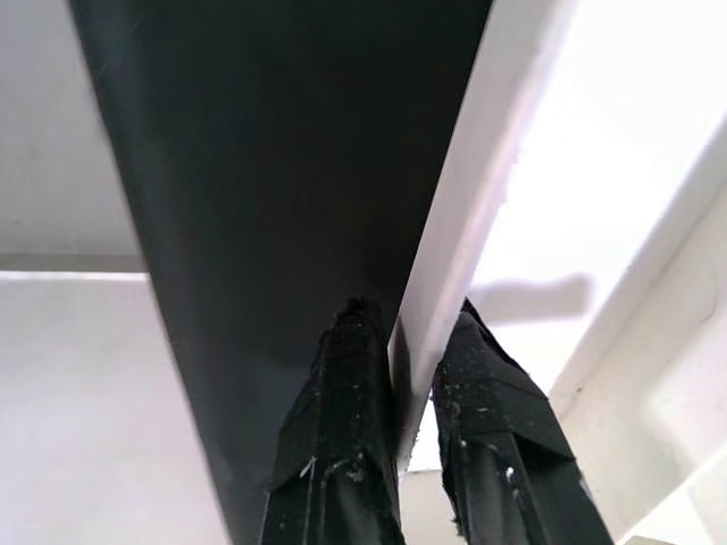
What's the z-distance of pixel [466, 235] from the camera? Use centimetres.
6.3 centimetres
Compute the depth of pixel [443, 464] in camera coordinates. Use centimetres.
6.7 centimetres
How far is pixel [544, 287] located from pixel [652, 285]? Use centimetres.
4.5 centimetres
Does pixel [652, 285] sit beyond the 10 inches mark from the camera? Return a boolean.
false
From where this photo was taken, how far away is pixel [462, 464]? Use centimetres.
6.2 centimetres
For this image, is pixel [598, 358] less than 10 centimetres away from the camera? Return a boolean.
false
